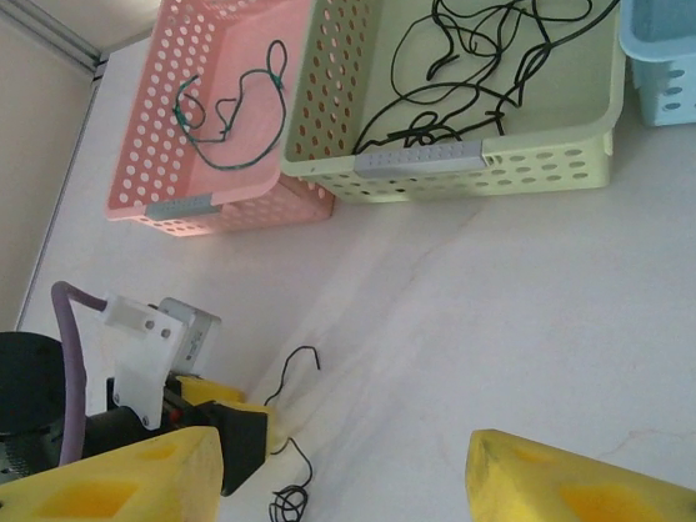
Measured from the camera, the farther of point column 592, row 194 and point column 175, row 169 is point column 175, row 169.
Point column 366, row 60 has a depth from the camera of 0.432 metres.
The depth of point column 166, row 88 is 0.507 metres.
